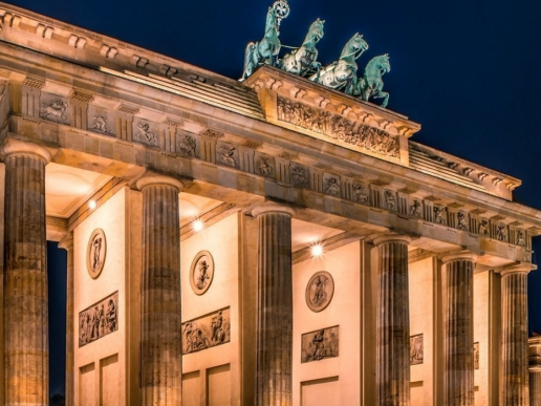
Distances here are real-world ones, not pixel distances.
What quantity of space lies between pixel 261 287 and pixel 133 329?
533 cm

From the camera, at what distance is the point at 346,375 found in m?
39.7

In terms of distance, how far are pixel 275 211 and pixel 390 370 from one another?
8858 mm

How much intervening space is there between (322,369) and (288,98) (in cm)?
1302

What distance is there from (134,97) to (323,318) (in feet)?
52.9

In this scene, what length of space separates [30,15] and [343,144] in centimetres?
1411

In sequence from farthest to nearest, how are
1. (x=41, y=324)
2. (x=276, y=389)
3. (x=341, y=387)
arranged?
(x=341, y=387) > (x=276, y=389) > (x=41, y=324)

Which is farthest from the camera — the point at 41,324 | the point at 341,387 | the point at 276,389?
the point at 341,387

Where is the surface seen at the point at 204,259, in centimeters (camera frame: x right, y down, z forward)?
(-287, 251, 3936)

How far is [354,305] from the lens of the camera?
131 feet

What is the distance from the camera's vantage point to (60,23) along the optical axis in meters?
31.3

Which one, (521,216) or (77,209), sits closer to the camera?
(77,209)

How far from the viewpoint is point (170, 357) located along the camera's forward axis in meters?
29.9

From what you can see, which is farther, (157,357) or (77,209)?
(77,209)

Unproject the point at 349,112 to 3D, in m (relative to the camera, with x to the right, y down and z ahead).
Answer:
(3.48, -3.93, 39.10)

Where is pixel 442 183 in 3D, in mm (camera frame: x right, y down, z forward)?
(7971, -924, 40747)

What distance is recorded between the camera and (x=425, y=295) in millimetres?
43465

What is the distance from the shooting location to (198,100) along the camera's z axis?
33.0m

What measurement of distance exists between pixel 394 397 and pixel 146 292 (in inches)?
503

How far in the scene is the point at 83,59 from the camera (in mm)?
31966

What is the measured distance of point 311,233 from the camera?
41322 mm

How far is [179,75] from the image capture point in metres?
34.5
